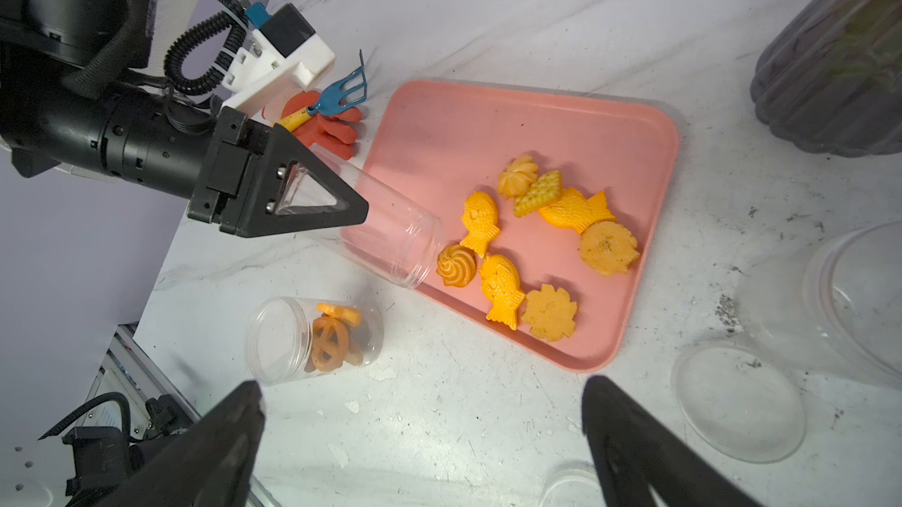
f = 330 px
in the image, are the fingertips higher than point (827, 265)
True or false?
False.
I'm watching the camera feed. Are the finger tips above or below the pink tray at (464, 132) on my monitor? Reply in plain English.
The finger tips appear below the pink tray at (464, 132) in the shot.
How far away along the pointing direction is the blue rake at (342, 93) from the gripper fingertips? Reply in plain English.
Looking down the gripper's axis, the fingertips are behind the blue rake at (342, 93) by 43.3 cm.
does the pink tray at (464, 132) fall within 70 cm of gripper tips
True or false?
True.
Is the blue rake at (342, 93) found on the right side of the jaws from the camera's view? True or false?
False.
